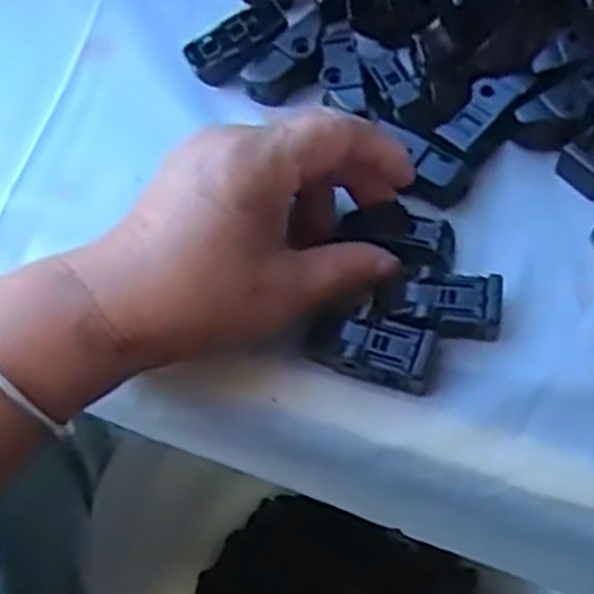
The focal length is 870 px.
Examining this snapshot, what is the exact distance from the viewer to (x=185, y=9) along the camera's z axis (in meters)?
0.430

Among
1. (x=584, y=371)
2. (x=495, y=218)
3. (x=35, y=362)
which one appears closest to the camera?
(x=35, y=362)

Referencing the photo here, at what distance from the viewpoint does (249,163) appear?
0.977ft

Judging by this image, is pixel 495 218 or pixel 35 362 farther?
pixel 495 218

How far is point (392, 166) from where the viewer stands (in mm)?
331

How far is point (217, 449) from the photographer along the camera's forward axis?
34.1 centimetres

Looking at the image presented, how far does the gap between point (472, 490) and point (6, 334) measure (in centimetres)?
17.1

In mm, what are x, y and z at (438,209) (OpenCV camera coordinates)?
(58, -36, 360)

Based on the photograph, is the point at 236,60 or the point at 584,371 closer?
the point at 584,371

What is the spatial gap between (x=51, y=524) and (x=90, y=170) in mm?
173

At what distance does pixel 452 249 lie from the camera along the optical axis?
13.82 inches

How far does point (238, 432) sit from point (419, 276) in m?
0.092

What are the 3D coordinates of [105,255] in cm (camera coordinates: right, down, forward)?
(-6.5, -1.4, 30.1)

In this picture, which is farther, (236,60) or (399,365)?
(236,60)

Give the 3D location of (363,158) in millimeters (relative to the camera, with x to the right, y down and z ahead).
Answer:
(25, -51, 325)

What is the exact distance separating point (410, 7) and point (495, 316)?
0.501 feet

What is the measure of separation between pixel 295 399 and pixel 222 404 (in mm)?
30

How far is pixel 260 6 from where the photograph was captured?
39.5cm

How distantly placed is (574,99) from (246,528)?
518 mm

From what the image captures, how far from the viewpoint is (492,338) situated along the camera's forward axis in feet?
1.095

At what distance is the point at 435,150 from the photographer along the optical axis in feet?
1.172

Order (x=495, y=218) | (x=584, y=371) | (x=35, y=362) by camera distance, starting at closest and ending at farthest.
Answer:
(x=35, y=362) → (x=584, y=371) → (x=495, y=218)

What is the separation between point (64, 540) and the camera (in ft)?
1.426
